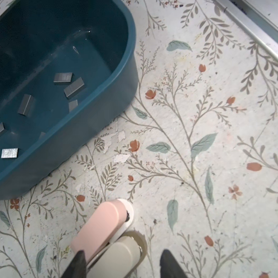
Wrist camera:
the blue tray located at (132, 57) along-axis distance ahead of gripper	98mm
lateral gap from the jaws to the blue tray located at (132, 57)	right: 10mm
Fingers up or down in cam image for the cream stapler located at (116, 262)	down
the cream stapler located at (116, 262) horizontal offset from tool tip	left: 3mm
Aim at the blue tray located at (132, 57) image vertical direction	up
